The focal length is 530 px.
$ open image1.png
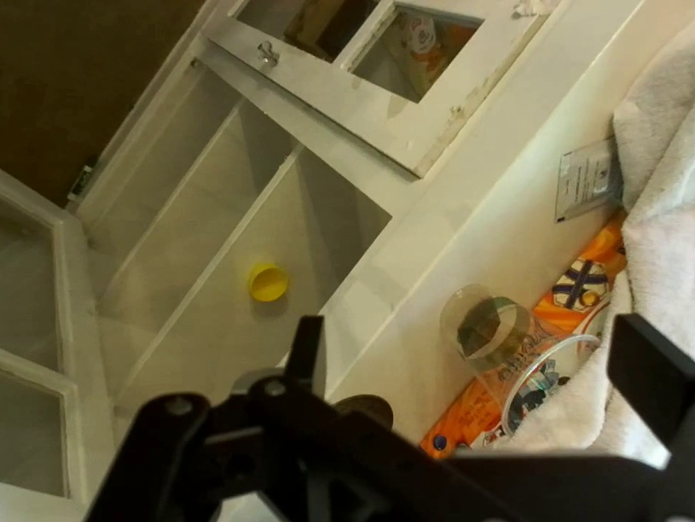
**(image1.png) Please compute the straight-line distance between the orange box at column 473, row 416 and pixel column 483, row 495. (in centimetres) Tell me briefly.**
Looks like 44.0 centimeters.

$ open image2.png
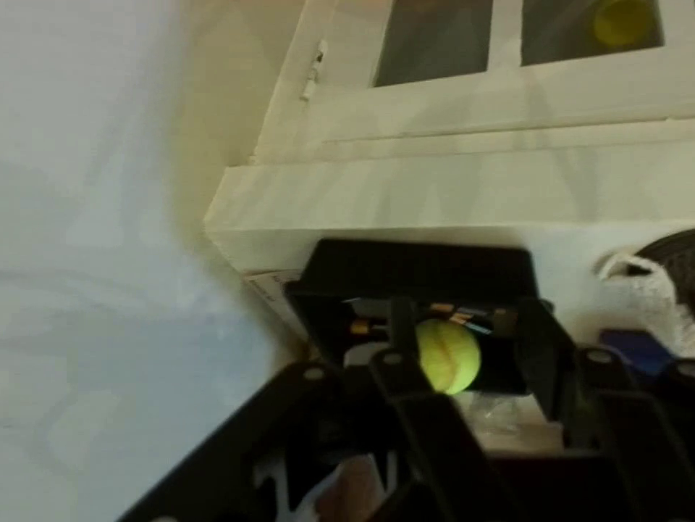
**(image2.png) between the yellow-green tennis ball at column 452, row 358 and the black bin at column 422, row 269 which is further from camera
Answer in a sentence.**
I'd go with the yellow-green tennis ball.

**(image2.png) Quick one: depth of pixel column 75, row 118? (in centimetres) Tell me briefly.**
Close to 30.0 centimeters.

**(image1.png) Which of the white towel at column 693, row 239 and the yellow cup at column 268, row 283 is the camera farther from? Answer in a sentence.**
I think the yellow cup.

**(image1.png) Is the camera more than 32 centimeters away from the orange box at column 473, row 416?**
Yes.

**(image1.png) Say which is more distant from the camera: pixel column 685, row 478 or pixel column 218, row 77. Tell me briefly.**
pixel column 218, row 77

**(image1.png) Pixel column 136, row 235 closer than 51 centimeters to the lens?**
No.

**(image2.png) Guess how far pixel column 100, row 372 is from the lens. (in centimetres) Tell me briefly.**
Estimated at 31.3 centimeters.

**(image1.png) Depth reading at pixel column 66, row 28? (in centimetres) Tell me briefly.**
About 116.5 centimeters.

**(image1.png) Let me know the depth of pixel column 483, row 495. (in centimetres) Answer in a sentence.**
I'd say 7.4 centimeters.

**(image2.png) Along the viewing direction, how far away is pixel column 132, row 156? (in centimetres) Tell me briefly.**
Roughly 33.6 centimeters from the viewpoint.

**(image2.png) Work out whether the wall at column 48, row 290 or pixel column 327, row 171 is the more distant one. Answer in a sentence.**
I'd go with pixel column 327, row 171.

